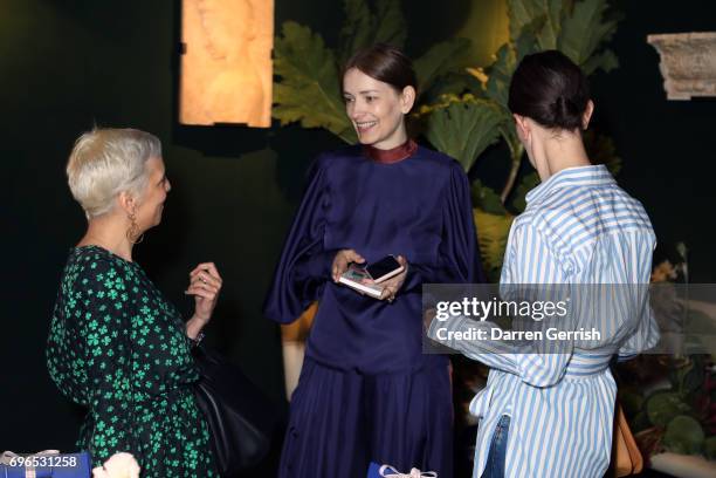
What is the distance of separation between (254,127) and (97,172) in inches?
95.1

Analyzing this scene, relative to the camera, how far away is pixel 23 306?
4.27 meters

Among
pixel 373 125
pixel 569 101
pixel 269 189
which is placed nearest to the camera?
pixel 569 101

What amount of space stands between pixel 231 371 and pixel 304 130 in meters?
2.44

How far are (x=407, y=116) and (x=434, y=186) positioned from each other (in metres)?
1.62

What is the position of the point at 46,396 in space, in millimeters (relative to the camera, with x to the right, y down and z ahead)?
(-1224, 618, 4379)

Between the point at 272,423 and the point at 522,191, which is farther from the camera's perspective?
the point at 522,191

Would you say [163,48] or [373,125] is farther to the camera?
[163,48]

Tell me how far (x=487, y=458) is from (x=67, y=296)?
974 mm

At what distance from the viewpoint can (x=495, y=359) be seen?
2361mm

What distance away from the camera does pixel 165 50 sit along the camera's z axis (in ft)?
15.1

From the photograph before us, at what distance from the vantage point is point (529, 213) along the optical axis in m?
2.29

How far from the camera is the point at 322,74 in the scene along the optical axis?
15.7 ft

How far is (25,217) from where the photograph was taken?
13.9ft

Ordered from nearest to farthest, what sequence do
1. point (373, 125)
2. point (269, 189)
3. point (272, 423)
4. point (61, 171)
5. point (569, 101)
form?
point (569, 101) < point (272, 423) < point (373, 125) < point (61, 171) < point (269, 189)

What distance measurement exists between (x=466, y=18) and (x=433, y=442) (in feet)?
9.10

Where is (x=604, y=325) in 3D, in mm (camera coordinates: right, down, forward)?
(525, 183, 2379)

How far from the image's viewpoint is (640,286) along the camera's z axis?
7.86ft

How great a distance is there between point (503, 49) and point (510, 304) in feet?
9.39

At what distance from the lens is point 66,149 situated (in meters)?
4.30

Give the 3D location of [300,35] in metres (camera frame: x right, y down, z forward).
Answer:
(-0.25, -0.86, 4.73)

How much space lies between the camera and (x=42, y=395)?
4367 mm
